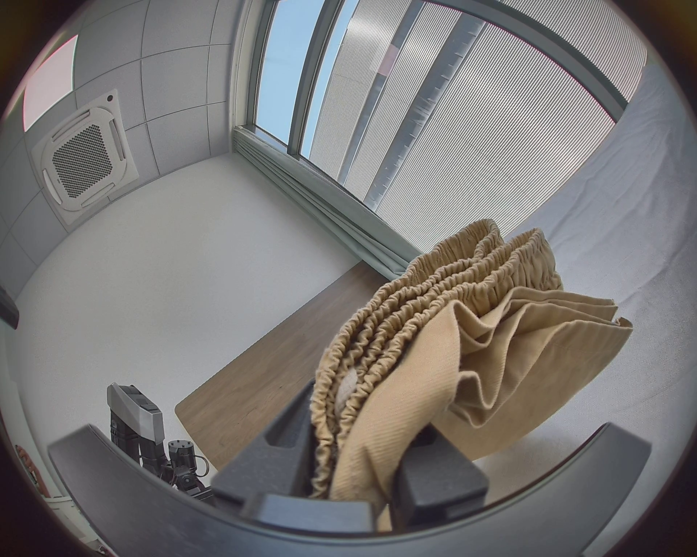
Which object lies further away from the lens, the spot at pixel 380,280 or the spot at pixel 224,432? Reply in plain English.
The farther one is the spot at pixel 380,280.
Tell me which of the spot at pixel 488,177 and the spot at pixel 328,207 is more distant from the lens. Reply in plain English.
It's the spot at pixel 328,207.
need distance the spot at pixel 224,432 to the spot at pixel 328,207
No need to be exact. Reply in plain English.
roughly 144 centimetres
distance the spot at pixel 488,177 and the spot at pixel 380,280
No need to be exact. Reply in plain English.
90 centimetres or so.
